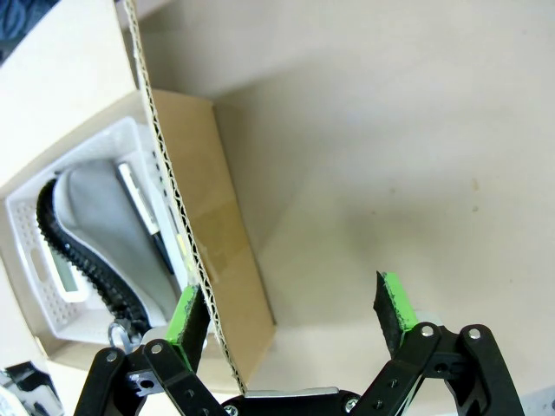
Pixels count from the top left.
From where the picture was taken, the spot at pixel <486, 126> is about 23.2 cm away.
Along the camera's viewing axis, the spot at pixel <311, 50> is 26.2 cm out.
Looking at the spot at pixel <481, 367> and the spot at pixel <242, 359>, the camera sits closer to the spot at pixel <481, 367>.
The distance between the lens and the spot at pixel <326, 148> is 28.0 cm.
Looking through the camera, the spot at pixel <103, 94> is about 20.6 cm away.
